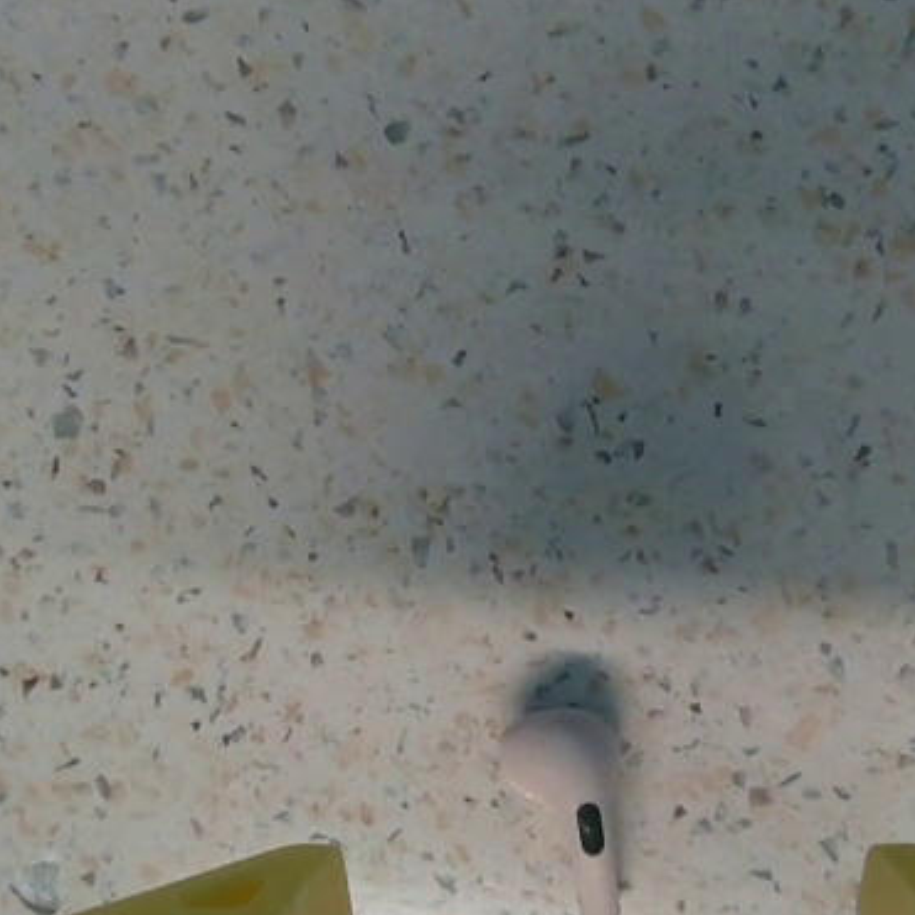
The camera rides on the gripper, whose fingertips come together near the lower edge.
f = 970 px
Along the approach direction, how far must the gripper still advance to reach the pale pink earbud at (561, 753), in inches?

Roughly 1.5 inches.

